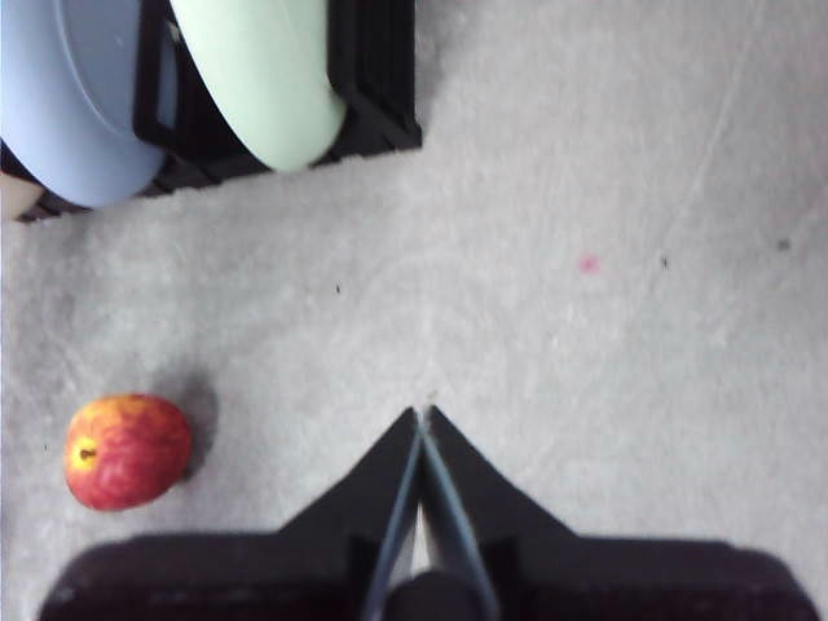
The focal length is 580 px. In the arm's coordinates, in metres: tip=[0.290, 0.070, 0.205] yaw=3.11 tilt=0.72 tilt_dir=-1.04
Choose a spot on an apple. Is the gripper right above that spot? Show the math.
Apple: pixel (126, 450)
Going straight down, the gripper lands at: (574, 434)
Offset right in the picture ~ -0.266 m
Offset up in the picture ~ -0.012 m
Picture right, in the arm's axes = (cos(yaw), sin(yaw)) = (cos(3.11), sin(3.11)) = (-1.000, 0.032)
Picture up, in the arm's axes = (-sin(yaw), cos(yaw)) = (-0.032, -1.000)
Move = offset right * picture right + offset up * picture up = -0.266 * (-1.000, 0.032) + (-0.012) * (-0.032, -1.000) = (0.266, 0.003) m
Target = tip + move = (0.290, 0.070) + (0.266, 0.003) = (0.556, 0.073) m
Distance to move = sqrt(0.266**2 + 0.003**2) = 0.266 m
Lined up (within 0.02 m)? 0.266 >= 0.02, so no
